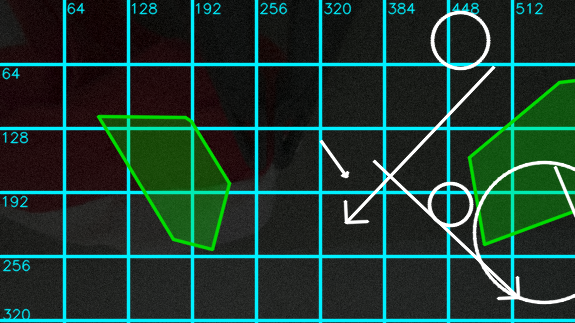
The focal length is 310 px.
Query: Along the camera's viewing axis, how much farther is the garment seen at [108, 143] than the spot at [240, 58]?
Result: 4 cm
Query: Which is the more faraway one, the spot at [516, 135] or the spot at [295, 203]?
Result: The spot at [295, 203]
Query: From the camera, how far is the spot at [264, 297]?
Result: 48 cm
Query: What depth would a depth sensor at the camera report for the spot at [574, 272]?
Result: 37 cm
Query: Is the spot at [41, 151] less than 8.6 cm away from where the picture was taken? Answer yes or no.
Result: No
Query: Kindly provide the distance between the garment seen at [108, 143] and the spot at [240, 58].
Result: 7 cm
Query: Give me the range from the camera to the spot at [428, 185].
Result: 23 cm
